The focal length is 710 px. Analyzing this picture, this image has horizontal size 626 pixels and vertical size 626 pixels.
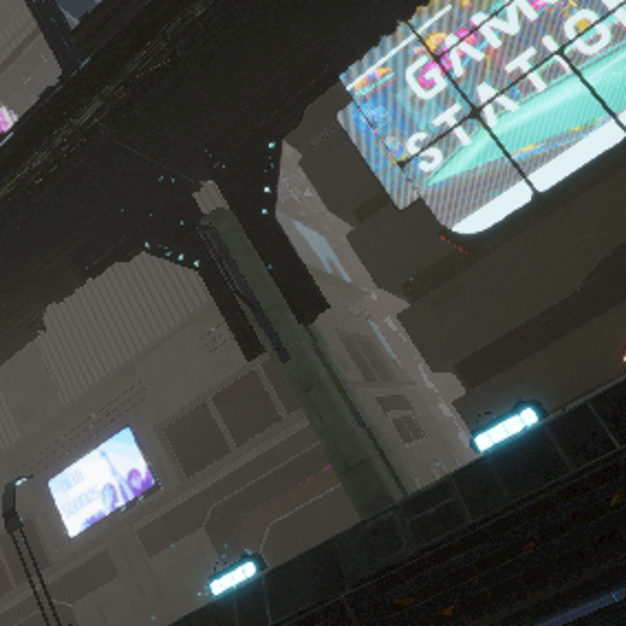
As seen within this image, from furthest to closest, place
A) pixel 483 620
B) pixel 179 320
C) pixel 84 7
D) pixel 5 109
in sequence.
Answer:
1. pixel 5 109
2. pixel 179 320
3. pixel 84 7
4. pixel 483 620

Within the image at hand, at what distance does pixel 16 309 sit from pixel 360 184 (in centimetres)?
1104

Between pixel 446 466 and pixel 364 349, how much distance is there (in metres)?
6.40

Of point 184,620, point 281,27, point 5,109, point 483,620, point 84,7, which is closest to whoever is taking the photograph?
point 483,620

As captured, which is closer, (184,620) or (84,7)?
(184,620)

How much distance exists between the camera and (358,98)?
22.4 meters

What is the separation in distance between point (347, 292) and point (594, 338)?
60.1 feet

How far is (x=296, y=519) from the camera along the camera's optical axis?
26.8 m

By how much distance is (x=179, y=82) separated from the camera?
14129 millimetres

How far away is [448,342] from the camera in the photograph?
2112 centimetres

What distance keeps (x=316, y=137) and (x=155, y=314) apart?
1054cm

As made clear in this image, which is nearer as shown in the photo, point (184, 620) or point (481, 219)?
point (184, 620)

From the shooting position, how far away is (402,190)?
71.7ft

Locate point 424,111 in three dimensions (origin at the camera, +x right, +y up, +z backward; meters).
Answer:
(3.16, 5.97, -21.70)

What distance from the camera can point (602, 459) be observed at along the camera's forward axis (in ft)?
33.6

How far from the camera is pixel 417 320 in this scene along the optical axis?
21.5 m

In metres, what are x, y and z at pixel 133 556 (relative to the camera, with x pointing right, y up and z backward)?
(-7.66, -10.31, -28.86)

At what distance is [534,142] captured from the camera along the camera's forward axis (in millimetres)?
20597

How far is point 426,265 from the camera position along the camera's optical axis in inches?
893

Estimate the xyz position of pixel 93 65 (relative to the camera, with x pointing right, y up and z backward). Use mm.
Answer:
(-4337, 4863, -13470)

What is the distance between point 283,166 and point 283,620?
203 feet

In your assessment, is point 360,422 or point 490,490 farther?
point 360,422

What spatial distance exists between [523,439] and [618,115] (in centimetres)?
1234
